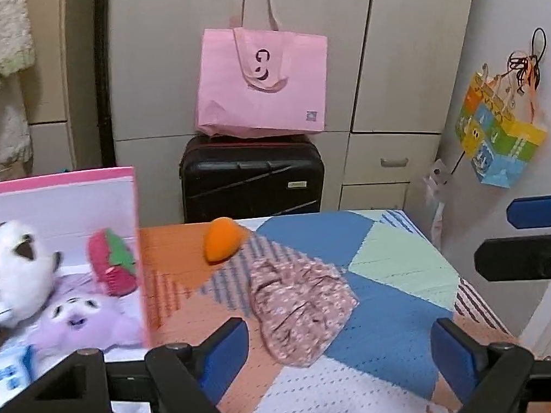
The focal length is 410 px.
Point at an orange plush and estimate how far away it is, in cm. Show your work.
Position in the image: (222, 246)
Endpoints: (205, 259), (236, 222)
Size in the image = √((236 - 205)² + (259 - 222)²) = 48 px
True size ≈ 5.1 cm
Depth = focal length × true size / size in the image = 410 × 5.1 / 48 = 43.6 cm
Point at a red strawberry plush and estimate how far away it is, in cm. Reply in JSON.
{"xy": [112, 261], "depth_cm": 32.7}
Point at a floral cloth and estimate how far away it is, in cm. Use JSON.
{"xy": [301, 302], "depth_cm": 33.4}
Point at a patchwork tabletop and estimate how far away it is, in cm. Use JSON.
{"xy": [402, 330], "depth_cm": 37.3}
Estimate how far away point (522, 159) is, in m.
0.910
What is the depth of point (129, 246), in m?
0.364
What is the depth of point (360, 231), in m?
0.506
